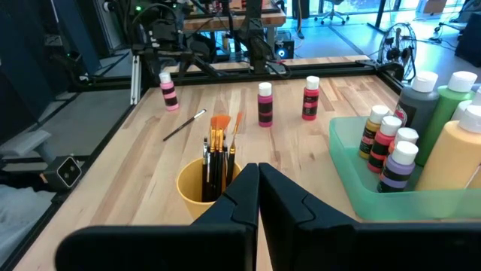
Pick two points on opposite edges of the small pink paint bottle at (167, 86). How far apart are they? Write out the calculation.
Physical size ≈ 10.1 cm
Edge pixels: (163, 71), (173, 109)
Size in pixels = √((173 − 163)² + (109 − 71)²) = 39 px
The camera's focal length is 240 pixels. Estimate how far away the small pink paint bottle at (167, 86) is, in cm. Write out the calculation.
Depth = focal length × physical size ÷ size in pixels = 240 × 10.1 ÷ 39 = 62.2 cm
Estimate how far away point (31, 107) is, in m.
2.29
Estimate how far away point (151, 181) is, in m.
0.45
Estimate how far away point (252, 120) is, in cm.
59.2
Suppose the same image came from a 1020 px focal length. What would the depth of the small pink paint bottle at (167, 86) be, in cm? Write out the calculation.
Depth = focal length × physical size ÷ size in pixels = 1020 × 10.1 ÷ 39 = 264.2 cm
